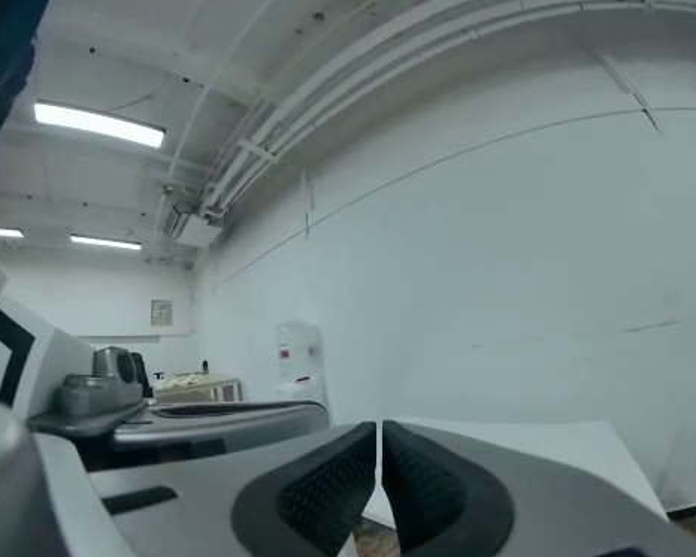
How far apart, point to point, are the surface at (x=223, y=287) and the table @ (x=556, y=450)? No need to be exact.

379cm

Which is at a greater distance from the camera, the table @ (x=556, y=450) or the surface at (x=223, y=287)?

The surface at (x=223, y=287)

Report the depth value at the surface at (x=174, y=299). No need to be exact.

437cm

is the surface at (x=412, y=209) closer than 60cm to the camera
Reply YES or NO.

NO

